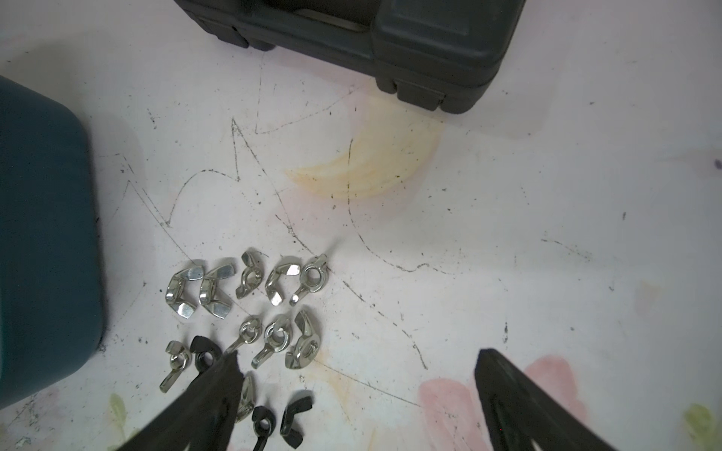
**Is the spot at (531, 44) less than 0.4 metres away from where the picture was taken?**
Yes.

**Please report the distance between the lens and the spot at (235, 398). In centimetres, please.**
About 9.2 centimetres.

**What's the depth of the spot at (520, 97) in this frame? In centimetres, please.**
About 18.0 centimetres.

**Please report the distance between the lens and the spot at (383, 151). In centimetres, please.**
About 19.1 centimetres.

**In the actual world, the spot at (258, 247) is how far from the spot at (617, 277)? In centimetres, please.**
About 25.0 centimetres.

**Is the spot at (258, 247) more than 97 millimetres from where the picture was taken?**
Yes.

